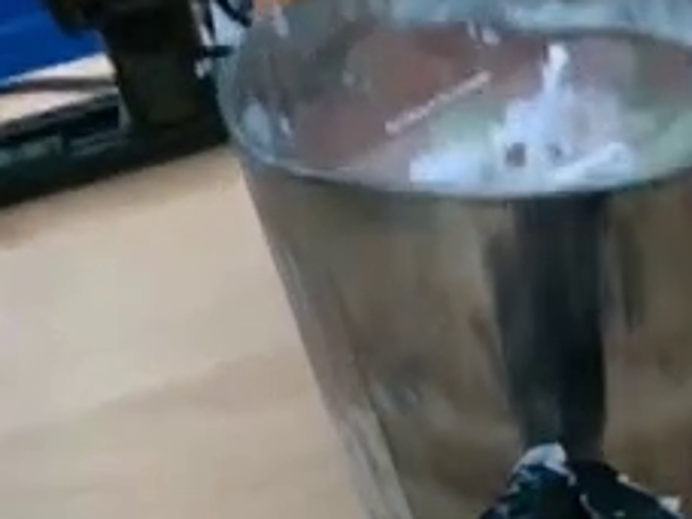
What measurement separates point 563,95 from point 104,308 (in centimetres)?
16.0

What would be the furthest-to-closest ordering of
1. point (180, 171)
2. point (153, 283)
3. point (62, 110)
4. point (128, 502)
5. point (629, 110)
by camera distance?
1. point (62, 110)
2. point (180, 171)
3. point (153, 283)
4. point (128, 502)
5. point (629, 110)

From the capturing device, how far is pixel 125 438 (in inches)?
8.13

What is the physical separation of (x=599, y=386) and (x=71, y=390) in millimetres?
153

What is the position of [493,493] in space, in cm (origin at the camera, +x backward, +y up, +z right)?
(-11.3, -2.8, 1.7)

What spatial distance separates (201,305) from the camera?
0.24 metres

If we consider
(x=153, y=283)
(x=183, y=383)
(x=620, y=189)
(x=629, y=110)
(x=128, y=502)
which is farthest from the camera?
(x=153, y=283)

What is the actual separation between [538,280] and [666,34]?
0.04m

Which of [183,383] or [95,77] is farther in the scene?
[95,77]

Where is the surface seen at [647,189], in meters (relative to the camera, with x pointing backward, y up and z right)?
(-0.086, 0.006, 0.027)

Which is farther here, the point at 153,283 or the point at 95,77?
the point at 95,77

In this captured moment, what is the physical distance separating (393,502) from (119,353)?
0.12 meters

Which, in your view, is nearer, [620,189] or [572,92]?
[620,189]

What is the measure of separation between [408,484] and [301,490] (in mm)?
65

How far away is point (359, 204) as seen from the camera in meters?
0.10

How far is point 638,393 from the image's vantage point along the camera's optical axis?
99 millimetres

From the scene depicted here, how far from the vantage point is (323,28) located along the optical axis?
5.02 inches

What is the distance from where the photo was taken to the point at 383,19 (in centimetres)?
12.8

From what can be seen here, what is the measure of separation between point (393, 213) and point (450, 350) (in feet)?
0.05

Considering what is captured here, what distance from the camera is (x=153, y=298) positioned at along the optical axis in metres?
0.24

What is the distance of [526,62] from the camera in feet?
0.39

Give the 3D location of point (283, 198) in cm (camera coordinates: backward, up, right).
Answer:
(-10.4, 0.6, -0.6)

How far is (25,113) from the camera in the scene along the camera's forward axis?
0.69 m
